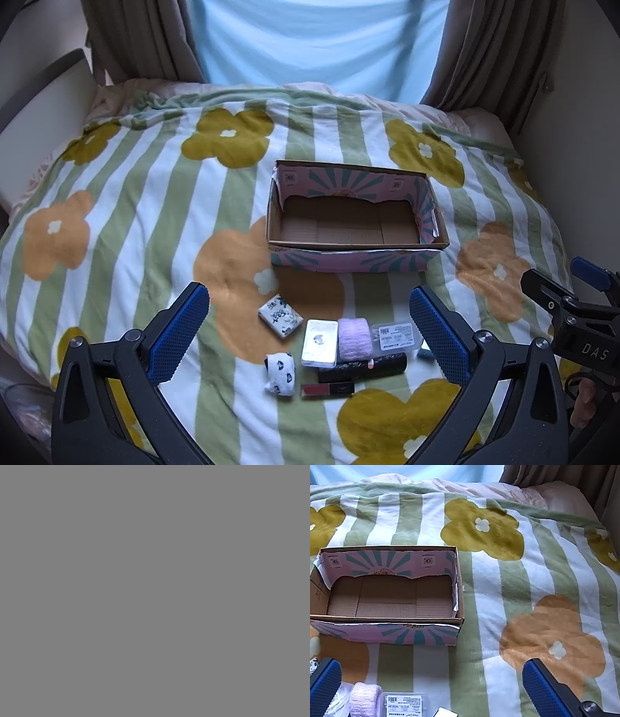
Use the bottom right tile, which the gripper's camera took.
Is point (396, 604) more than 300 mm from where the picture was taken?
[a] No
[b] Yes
b
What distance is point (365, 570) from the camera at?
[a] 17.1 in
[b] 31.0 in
a
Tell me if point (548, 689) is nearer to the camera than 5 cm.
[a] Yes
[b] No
b
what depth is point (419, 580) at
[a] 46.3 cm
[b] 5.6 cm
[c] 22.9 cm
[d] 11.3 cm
a
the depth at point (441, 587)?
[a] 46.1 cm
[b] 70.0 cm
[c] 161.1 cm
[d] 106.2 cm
a
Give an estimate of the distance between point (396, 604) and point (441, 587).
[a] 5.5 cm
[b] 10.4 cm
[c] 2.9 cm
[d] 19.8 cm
b
